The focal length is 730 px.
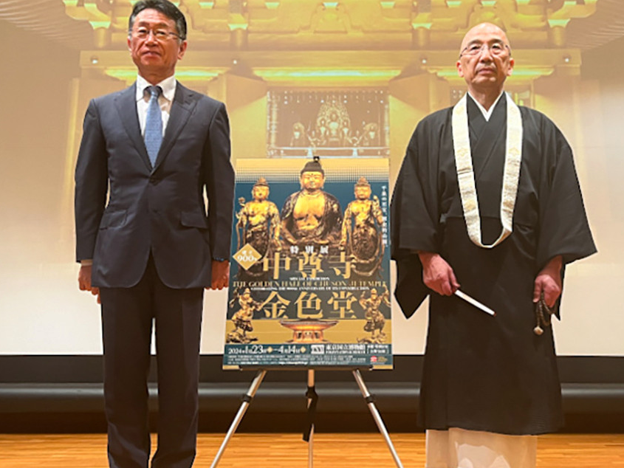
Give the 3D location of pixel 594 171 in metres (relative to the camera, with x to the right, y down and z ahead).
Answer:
(1.69, -0.37, 4.33)

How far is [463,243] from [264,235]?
69 centimetres

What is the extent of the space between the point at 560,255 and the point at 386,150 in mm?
2006

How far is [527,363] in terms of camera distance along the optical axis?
244 centimetres

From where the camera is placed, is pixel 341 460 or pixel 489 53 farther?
pixel 341 460

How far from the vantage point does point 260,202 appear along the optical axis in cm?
253

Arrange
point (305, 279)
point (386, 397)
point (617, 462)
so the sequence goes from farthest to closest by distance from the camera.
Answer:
point (386, 397) → point (617, 462) → point (305, 279)

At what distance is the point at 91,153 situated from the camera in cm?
254

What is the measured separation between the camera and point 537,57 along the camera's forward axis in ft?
14.3

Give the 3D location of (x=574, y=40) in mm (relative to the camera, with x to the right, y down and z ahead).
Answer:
(1593, -1174, 4369)

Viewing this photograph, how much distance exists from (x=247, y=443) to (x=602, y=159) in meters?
2.64

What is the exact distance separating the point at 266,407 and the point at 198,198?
6.52ft

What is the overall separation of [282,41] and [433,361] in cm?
258

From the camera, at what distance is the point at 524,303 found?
2469 millimetres

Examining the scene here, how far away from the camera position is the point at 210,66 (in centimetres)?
446

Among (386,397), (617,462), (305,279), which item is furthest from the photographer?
(386,397)

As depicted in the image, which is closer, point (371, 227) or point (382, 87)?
point (371, 227)

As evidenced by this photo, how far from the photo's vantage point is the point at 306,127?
437 cm

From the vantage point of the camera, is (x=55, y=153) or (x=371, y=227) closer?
(x=371, y=227)

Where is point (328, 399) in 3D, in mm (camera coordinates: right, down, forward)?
(96, 928, 4121)

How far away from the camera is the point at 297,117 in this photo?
14.4 ft

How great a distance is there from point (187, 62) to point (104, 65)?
50 centimetres

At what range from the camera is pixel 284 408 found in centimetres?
418
